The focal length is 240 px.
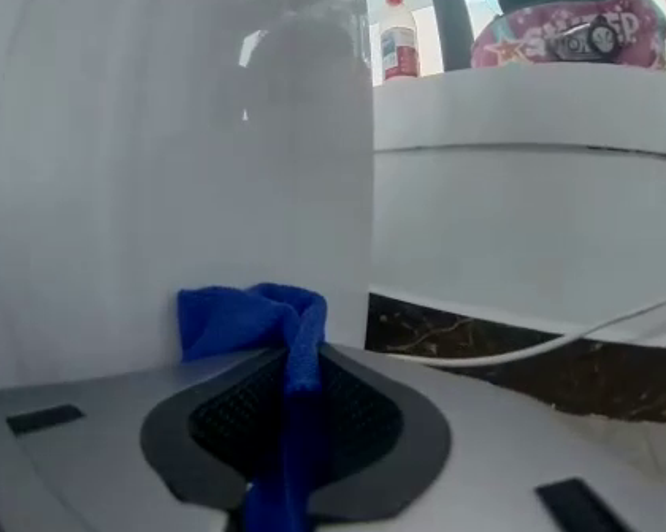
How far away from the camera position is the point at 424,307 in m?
0.290

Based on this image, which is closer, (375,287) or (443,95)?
(443,95)

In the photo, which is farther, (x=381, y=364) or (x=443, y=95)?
(x=443, y=95)

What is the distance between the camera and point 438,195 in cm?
26.2

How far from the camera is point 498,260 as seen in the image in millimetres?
240

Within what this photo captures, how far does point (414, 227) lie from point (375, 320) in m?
0.133

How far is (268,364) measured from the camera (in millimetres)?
93

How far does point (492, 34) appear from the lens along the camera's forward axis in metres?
0.201

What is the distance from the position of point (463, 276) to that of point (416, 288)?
0.200 feet

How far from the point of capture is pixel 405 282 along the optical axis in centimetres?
31.1

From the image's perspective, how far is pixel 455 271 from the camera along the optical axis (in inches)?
10.64

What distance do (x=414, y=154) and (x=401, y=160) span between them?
18 mm

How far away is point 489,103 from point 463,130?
41mm

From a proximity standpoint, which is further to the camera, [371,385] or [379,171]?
[379,171]

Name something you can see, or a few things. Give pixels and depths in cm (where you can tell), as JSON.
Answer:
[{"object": "cloth", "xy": [265, 333], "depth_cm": 10.8}, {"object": "white side wall", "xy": [135, 111]}]

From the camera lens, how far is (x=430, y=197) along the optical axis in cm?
26.8

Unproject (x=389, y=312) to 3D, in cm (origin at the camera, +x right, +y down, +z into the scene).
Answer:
(7.3, 6.2, 31.3)

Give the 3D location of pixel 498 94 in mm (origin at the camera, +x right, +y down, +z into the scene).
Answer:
(183, -174, 191)
